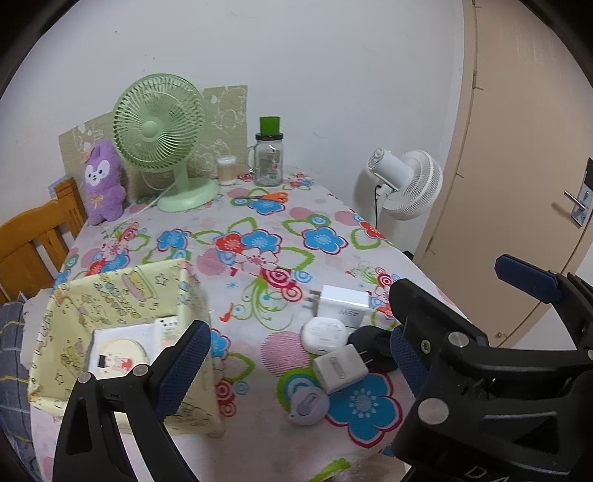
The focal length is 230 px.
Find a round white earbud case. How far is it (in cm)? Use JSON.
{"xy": [324, 333], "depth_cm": 24.4}
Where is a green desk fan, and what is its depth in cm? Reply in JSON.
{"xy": [159, 122], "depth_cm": 30.5}
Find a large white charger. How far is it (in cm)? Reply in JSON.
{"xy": [342, 302], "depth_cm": 25.0}
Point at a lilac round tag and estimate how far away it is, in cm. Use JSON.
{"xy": [309, 404], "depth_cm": 19.0}
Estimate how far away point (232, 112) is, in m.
0.53
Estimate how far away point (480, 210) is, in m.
0.86
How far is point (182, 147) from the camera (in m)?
0.37
